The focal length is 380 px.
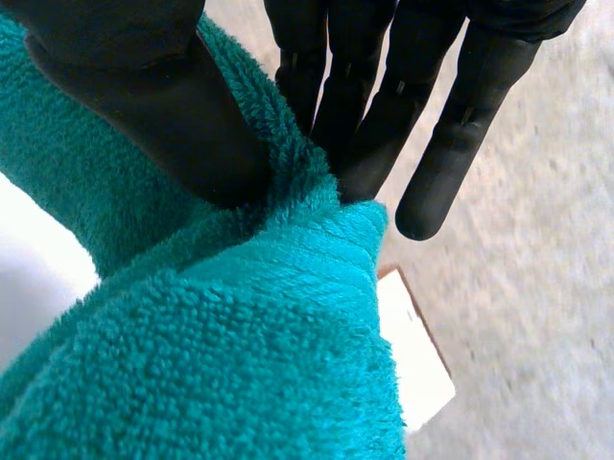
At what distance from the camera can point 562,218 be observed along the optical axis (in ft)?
1.911

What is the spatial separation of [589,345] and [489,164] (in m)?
0.330

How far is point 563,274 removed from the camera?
593 mm

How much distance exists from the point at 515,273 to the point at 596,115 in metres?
0.263

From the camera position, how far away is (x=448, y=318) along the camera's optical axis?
64.9cm

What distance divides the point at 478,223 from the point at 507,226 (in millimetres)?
44

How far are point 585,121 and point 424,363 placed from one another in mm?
432

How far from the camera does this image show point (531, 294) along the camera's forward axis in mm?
609

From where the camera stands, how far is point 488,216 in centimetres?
61.0

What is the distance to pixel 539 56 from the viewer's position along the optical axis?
561mm

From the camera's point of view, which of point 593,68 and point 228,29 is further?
point 228,29

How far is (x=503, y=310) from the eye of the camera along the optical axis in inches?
24.56

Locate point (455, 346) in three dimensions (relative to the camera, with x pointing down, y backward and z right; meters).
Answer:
(0.208, -0.652, 0.263)

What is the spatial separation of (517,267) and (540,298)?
6.1cm

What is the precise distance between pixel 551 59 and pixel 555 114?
0.081m

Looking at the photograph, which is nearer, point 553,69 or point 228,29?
point 553,69

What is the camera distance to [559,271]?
593 millimetres

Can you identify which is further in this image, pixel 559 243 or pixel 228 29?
pixel 228 29

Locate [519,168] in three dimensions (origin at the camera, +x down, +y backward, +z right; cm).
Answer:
(-9.2, -58.9, 33.9)

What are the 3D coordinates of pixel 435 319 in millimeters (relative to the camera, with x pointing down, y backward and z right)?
(161, -656, 228)

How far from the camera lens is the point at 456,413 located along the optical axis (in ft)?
2.192
